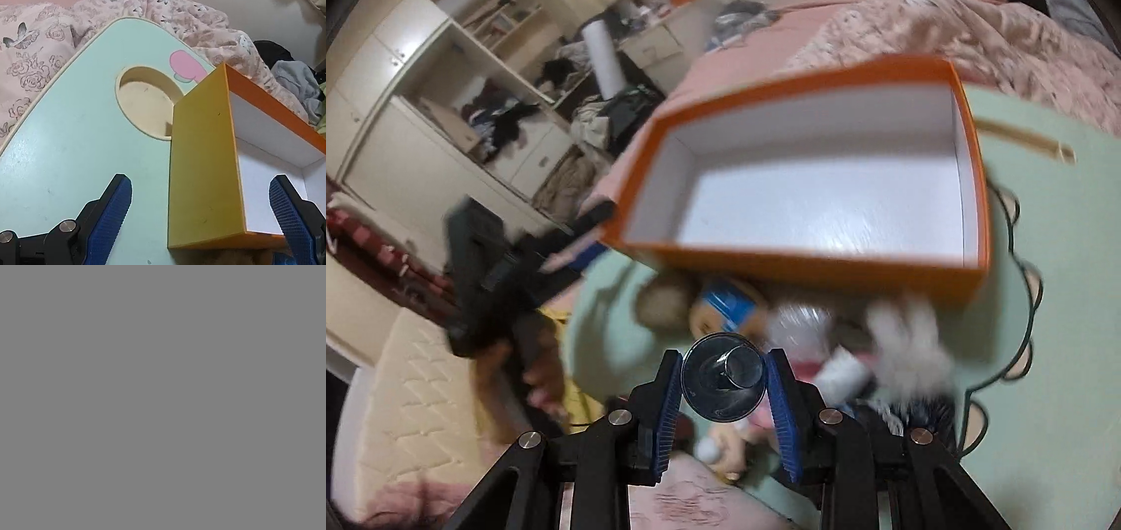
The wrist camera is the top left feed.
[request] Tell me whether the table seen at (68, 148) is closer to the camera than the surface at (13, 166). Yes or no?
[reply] No
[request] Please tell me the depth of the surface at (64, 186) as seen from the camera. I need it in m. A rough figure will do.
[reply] 0.15m
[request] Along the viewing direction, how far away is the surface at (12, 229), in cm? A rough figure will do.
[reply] 11cm
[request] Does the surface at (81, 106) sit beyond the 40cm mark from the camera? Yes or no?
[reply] No
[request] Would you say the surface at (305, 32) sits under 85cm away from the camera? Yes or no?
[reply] No
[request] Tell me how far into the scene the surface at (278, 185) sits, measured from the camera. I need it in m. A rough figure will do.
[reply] 0.10m
